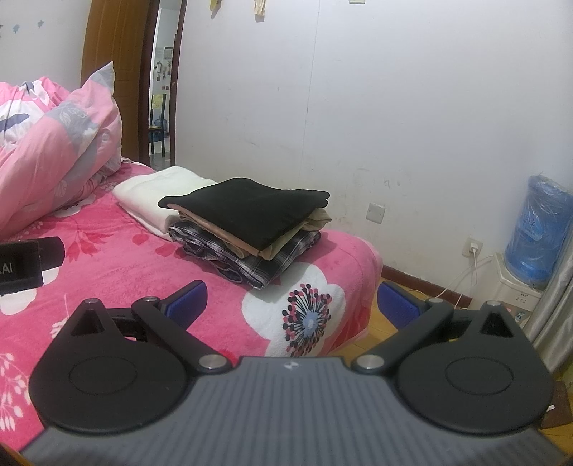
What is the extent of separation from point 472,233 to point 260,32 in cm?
154.5

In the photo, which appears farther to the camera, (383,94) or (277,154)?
(277,154)

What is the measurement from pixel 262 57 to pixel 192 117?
2.529ft

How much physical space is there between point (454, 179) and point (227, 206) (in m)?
1.015

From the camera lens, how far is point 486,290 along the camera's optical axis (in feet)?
3.026

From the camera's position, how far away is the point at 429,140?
1.021 metres

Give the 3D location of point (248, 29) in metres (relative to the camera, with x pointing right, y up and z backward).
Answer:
(-0.256, 1.154, -1.288)

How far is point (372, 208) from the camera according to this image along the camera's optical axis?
1.281 metres

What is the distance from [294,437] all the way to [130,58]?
2.955 m

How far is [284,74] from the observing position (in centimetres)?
128.1

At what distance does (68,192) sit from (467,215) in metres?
1.504

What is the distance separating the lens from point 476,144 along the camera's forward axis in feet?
2.977

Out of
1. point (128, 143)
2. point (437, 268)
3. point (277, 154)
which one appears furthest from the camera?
point (128, 143)

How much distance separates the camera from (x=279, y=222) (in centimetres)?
41.6

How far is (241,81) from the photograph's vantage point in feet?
4.748

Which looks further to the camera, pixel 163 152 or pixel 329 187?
pixel 163 152

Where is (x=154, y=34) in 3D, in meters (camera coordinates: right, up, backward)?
(-1.447, 2.007, -2.049)

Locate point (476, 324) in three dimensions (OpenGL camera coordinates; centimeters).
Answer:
(6.0, -3.3, -6.7)

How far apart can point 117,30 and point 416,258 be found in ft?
9.703

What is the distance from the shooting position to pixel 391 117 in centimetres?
107.7

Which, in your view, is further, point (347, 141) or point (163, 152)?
point (163, 152)

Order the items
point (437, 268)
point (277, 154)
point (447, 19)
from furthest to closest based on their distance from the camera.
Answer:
1. point (277, 154)
2. point (437, 268)
3. point (447, 19)

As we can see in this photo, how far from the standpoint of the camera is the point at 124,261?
0.454 m
